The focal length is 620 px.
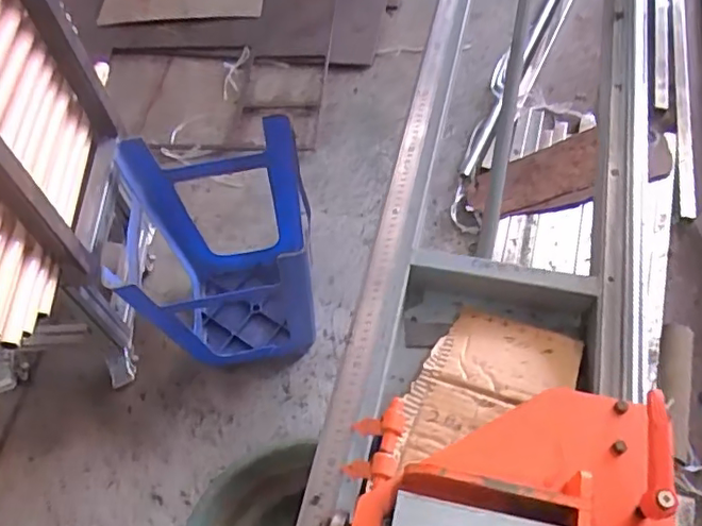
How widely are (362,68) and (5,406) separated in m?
1.258

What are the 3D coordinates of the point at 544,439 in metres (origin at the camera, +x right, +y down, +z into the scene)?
(0.162, 0.148, 0.519)

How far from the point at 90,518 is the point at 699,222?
1.424 meters

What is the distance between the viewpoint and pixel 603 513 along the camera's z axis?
1.623ft

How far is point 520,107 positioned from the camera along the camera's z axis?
1.673 m

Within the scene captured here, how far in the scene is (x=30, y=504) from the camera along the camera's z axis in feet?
3.966

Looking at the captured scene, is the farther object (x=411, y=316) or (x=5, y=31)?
(x=5, y=31)

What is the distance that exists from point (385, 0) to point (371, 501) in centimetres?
179.6

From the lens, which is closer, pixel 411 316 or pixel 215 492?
pixel 411 316

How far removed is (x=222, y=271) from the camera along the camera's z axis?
1446mm

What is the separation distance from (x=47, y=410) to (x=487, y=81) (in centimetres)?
148.8

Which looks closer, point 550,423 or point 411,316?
point 550,423

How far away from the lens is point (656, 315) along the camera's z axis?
1.289 meters

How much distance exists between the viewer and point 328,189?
1.599 meters

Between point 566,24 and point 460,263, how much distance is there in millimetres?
1310

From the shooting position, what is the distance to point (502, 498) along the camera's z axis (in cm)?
46.3

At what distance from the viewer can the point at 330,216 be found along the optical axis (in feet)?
5.135

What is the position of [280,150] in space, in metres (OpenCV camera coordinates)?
(-0.135, -0.216, 1.180)

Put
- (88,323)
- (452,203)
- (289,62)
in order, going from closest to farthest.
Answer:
(88,323), (452,203), (289,62)

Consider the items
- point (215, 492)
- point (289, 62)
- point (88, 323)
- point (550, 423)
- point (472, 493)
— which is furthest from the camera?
point (289, 62)

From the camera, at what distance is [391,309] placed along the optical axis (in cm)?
66.6

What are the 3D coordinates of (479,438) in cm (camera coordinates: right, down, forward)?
(11.0, 15.0, 53.0)

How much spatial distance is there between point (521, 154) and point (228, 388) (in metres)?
0.924
